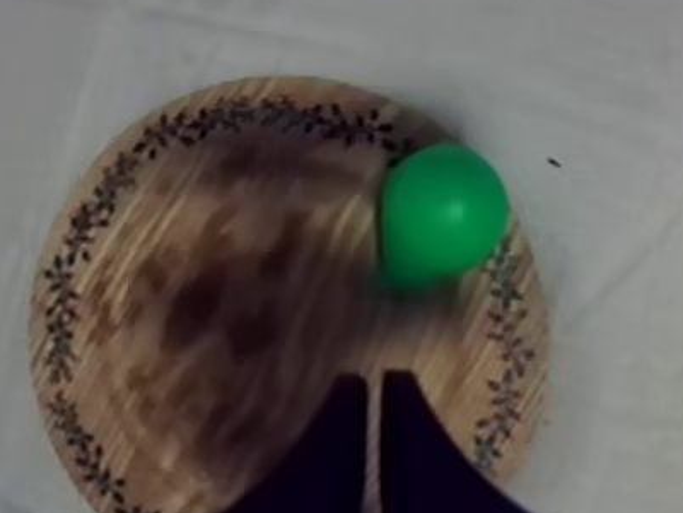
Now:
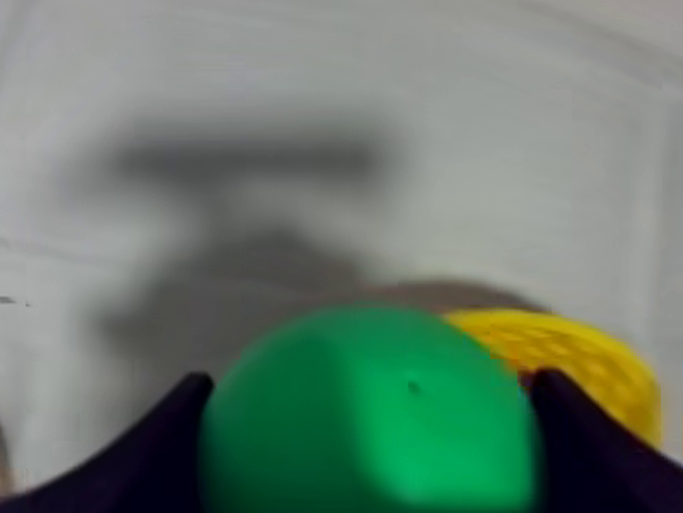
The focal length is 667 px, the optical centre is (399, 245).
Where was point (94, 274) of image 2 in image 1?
[641, 153]
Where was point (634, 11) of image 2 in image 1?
out of view
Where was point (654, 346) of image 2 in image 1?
out of view
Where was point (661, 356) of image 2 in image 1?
out of view
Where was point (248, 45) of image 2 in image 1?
out of view
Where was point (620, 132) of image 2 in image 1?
out of view
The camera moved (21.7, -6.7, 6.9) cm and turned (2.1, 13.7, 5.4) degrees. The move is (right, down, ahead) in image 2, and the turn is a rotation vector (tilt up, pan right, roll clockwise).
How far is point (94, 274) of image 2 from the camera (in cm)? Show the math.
In image 1: (641, 153)
Lens distortion: too large to triangulate
Estimated depth ≈ 34.2 cm
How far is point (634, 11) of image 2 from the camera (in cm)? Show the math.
In image 1: out of view, so can't triangulate
Estimated depth ≈ 42.9 cm
